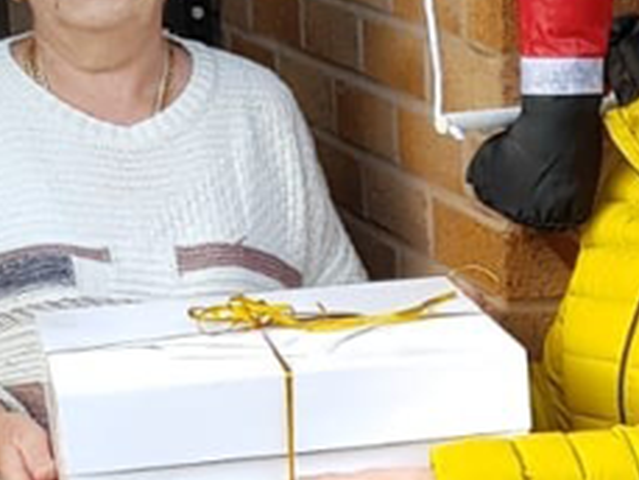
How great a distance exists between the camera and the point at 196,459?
1.87m

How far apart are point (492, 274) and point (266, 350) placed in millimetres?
456

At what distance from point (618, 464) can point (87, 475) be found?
1.66ft

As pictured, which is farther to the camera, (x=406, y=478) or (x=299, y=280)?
(x=299, y=280)

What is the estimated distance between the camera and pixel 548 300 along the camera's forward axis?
2.29 meters

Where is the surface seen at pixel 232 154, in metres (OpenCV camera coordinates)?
(-0.11, -0.11, 2.40)

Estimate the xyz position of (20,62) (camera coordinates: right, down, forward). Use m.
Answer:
(-0.38, -0.22, 2.44)

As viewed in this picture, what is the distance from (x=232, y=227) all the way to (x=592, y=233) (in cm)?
49

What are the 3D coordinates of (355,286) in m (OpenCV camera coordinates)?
(0.04, 0.05, 2.26)

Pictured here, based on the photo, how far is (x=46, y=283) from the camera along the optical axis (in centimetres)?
228

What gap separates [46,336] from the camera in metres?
2.02

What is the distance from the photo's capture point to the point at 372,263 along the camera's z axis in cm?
277

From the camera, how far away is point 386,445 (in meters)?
1.89

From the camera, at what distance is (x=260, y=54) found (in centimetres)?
317

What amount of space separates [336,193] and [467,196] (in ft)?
1.87

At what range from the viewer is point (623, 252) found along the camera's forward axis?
78.9 inches

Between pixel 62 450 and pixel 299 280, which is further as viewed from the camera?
pixel 299 280

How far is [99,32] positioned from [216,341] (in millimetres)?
575

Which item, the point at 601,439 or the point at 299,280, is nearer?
the point at 601,439

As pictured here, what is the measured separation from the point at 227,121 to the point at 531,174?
1.62ft

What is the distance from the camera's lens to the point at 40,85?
240 centimetres
